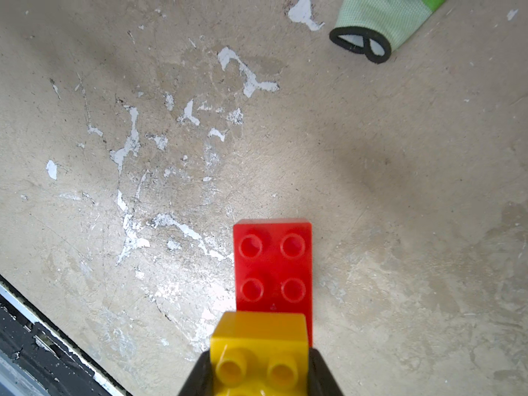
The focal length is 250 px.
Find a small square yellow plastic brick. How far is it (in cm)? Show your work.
Location: (259, 342)
Edges: (214, 375), (306, 377)
Apparent size = sqrt((306 - 214)^2 + (377 - 375)^2) = 92 px
Physical size: about 2.9 cm
Depth = focal length * physical size / apparent size = 250 * 2.9 / 92 = 7.9 cm
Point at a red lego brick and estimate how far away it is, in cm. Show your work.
Location: (271, 243)
Edges: (235, 283), (311, 282)
Apparent size = sqrt((311 - 235)^2 + (283 - 282)^2) = 76 px
Physical size: about 3.1 cm
Depth = focal length * physical size / apparent size = 250 * 3.1 / 76 = 10.2 cm
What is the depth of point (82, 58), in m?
0.236
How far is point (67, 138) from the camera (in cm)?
24.6
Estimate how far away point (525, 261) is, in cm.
21.7
